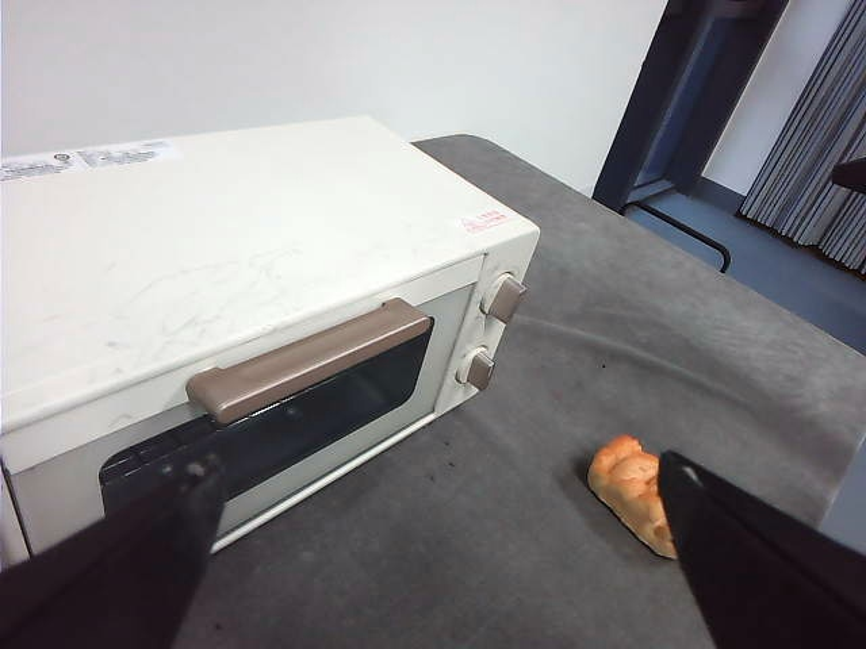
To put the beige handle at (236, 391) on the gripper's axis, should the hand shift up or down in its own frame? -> down
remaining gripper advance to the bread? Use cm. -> 33.7 cm
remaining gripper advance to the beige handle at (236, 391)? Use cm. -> 14.6 cm
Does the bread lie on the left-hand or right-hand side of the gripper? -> right
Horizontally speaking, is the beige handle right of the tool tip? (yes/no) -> no
